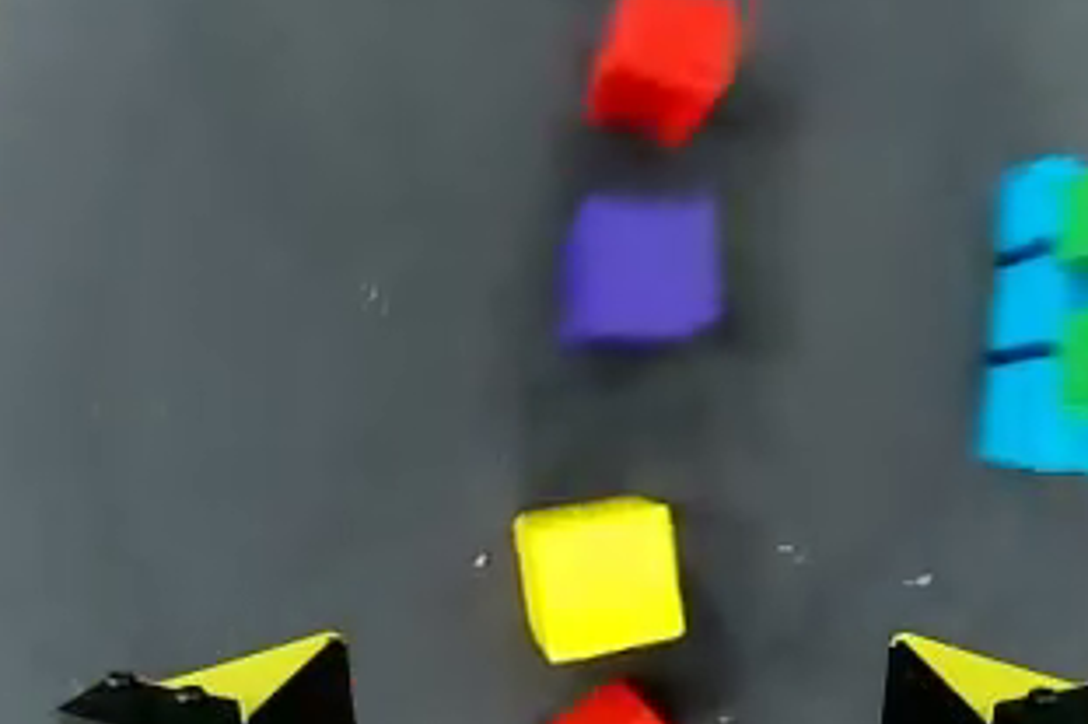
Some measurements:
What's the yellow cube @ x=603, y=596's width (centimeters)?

Approximately 3.2 centimeters.

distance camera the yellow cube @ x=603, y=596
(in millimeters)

Approximately 148 millimeters.

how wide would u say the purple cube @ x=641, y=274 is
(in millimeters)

Approximately 34 millimeters.

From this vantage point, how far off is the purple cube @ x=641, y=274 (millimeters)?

Approximately 158 millimeters.

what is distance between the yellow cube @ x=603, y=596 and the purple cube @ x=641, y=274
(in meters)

Approximately 0.068 meters.

